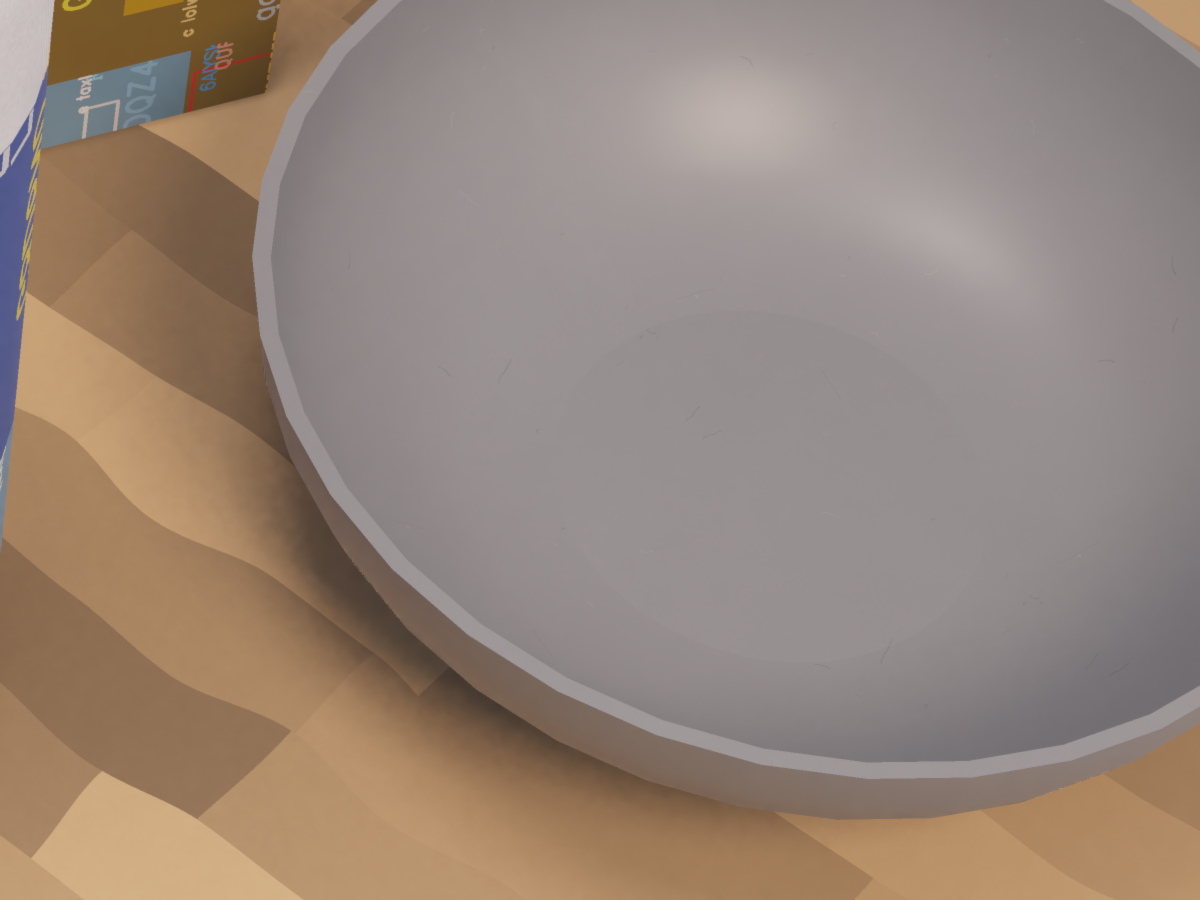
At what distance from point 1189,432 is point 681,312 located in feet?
0.299

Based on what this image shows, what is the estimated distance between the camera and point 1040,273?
83.5cm

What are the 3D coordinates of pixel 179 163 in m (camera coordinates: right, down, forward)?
(-0.075, -0.051, 0.837)

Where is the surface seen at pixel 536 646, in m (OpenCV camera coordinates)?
(-0.010, 0.032, 0.772)

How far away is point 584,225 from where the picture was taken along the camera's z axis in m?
0.830

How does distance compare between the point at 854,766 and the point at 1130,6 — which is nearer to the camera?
the point at 854,766

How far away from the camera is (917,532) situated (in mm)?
807

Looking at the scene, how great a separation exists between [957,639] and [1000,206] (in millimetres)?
89

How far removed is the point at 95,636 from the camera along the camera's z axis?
2.530ft

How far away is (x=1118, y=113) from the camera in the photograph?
2.724ft

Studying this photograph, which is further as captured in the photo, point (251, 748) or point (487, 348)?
point (487, 348)

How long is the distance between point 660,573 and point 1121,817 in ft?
0.285

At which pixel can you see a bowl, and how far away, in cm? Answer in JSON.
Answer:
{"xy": [762, 378], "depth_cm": 82.2}

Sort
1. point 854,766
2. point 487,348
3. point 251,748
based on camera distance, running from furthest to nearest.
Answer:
1. point 487,348
2. point 251,748
3. point 854,766

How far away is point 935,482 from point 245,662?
0.127 m

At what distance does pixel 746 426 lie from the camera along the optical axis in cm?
81.5

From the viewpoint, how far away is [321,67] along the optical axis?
784mm

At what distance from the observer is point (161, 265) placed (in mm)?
822
